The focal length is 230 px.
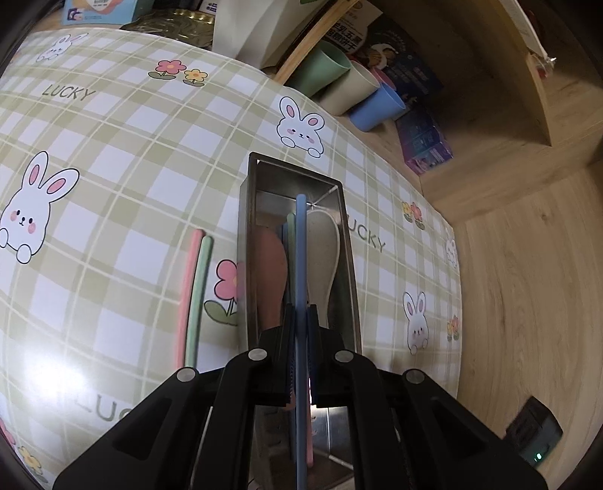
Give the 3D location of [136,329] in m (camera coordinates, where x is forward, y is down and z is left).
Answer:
(0.124, 0.054, 0.112)

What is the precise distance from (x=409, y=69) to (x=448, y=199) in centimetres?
34.6

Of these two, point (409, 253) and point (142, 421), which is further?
point (409, 253)

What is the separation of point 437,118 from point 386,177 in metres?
0.372

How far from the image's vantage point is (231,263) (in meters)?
0.180

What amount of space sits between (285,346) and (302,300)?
46mm

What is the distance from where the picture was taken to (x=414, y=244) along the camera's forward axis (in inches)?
14.09

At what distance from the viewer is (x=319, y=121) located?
0.990 feet

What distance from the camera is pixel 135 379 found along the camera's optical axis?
111 mm

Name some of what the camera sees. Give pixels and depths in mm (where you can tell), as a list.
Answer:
- narrow stainless-steel tray [244,241]
- slim blue plastic chopstick [300,249]: 141 mm

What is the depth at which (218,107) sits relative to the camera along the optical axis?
0.213 m

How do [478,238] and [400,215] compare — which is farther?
[478,238]

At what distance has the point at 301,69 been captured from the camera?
0.927ft

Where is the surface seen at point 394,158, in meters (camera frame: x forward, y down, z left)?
(0.469, -0.210, -0.217)

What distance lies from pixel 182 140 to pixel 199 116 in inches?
1.62

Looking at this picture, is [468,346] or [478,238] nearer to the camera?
[468,346]

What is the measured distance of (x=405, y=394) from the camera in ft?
0.193

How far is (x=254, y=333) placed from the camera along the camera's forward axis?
13.1 cm
